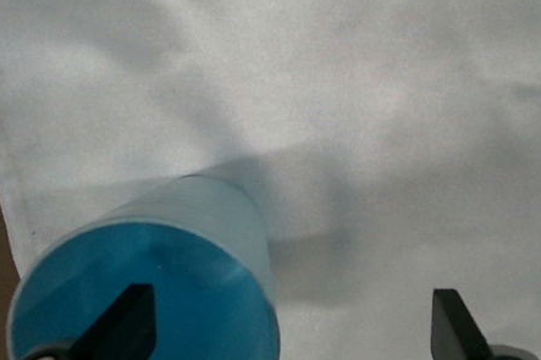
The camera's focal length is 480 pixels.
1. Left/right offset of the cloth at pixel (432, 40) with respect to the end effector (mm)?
right: 56 millimetres
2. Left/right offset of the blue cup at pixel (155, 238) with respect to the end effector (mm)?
left: 65 millimetres
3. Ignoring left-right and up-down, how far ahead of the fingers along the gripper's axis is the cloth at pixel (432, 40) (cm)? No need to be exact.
5 centimetres
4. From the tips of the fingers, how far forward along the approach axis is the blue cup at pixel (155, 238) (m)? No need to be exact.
0.05 metres
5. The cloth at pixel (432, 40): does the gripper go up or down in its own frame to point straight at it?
up
